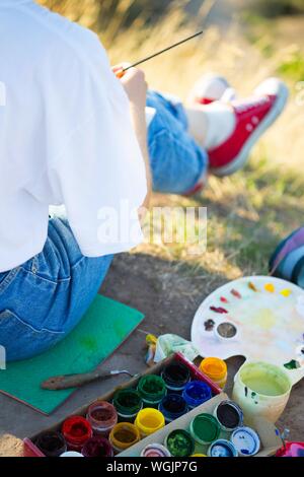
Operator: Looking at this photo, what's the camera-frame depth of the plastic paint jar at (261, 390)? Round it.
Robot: Roughly 129cm.
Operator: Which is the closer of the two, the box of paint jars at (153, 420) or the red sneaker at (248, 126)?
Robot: The box of paint jars.
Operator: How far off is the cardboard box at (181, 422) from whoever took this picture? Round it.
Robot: 117cm or so.
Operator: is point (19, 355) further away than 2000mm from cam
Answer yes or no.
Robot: No.
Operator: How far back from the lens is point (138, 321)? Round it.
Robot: 149cm.
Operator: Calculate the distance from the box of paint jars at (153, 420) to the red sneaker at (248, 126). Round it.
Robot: Looks like 85cm.
